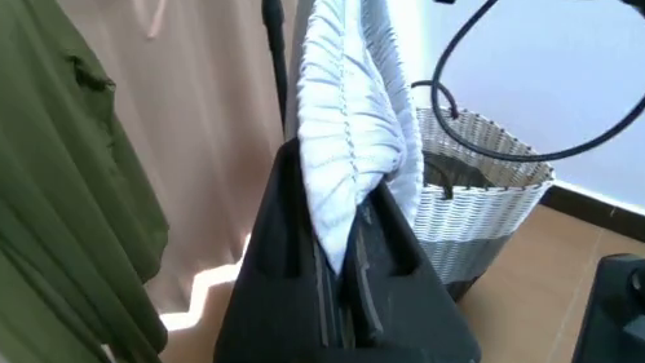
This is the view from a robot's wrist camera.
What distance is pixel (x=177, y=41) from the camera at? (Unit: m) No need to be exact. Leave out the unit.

0.73

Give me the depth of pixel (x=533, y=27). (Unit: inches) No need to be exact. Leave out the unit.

47

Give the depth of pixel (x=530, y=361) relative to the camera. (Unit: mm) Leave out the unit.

1001

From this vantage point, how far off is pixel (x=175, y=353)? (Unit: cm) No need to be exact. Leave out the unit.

99

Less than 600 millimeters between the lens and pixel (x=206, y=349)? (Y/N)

N

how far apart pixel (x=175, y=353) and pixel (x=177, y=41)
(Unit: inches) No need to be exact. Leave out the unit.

28

